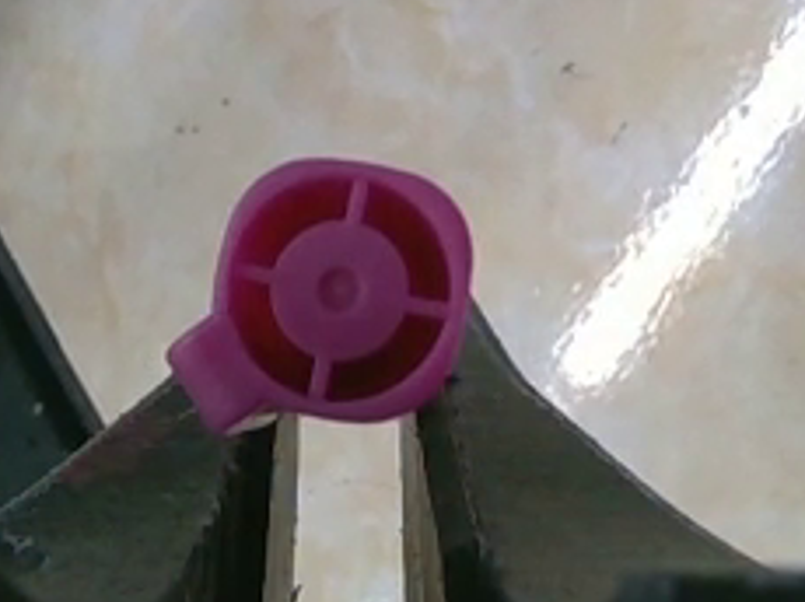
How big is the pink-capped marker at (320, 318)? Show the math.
Real size ≈ 1.7 cm
Edges: (320, 162), (320, 414)
Apparent size = 414 - 162 = 252 px
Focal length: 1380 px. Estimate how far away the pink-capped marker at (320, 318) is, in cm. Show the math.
Distance from the camera = focal length · real size / apparent size = 1380 · 1.7 / 252 = 9.3 cm
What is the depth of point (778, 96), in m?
0.310
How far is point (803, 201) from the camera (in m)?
0.302
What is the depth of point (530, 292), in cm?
34.7
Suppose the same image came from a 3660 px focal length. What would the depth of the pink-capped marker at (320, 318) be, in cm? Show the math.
Distance from the camera = focal length · real size / apparent size = 3660 · 1.7 / 252 = 24.7 cm
